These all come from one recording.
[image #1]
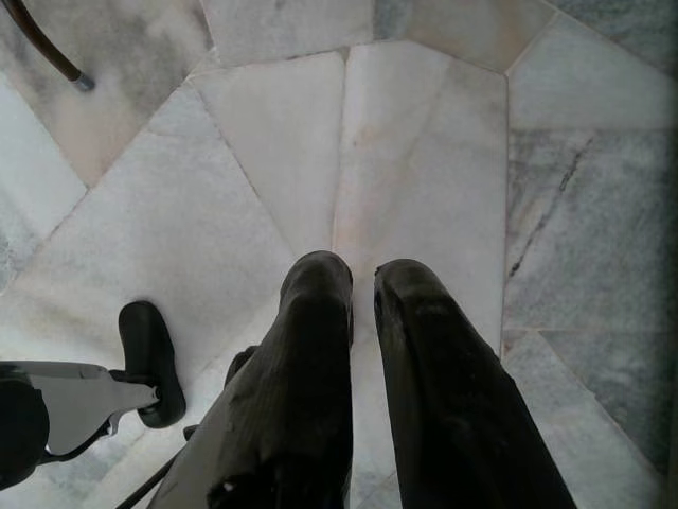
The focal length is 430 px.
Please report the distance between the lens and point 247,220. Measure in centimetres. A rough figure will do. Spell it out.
Sixty-five centimetres.
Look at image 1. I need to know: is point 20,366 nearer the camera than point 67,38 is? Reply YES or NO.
YES.
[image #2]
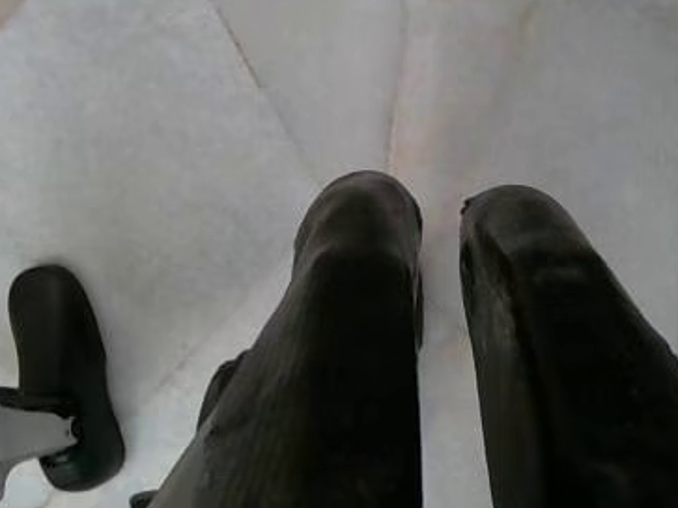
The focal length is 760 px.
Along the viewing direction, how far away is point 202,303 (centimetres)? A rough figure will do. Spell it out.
Sixty-eight centimetres.
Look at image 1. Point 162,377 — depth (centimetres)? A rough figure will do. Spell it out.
Sixty-three centimetres.
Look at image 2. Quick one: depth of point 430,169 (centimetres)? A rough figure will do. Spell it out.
Sixty-four centimetres.
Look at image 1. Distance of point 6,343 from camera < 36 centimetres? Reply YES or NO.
NO.
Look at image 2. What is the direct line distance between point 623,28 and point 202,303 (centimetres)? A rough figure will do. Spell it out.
Forty-four centimetres.
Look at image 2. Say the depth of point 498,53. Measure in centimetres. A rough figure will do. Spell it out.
Sixty-two centimetres.
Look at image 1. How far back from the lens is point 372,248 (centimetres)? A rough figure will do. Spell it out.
Sixty-four centimetres.
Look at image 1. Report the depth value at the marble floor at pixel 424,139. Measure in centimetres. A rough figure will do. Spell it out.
Sixty-four centimetres.
